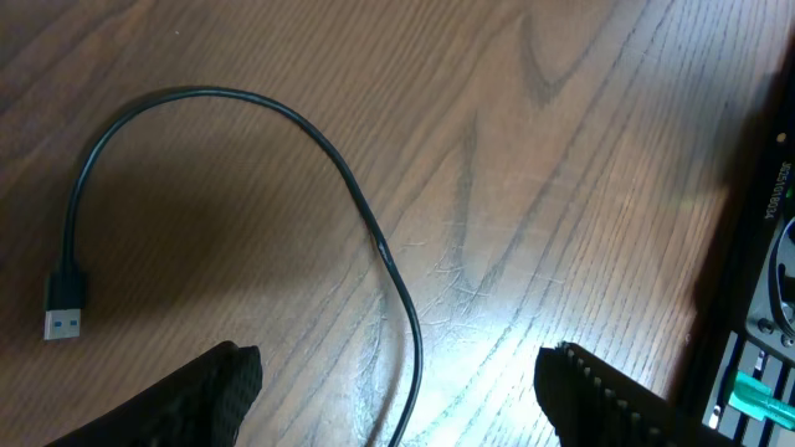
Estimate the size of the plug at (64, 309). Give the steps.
True span ≈ 3.3 cm
Opposite edges: (63, 336), (66, 264)
Span in the image = √((66 - 63)² + (336 - 264)²) = 72 px
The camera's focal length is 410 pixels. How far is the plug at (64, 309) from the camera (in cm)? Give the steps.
Depth = focal length · true span / span in the image = 410 · 3.3 / 72 = 18.8 cm
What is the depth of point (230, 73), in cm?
21.5
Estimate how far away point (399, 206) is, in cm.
23.0
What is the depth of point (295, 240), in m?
0.215
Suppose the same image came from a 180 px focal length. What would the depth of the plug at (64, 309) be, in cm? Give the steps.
Depth = focal length · true span / span in the image = 180 · 3.3 / 72 = 8.2 cm
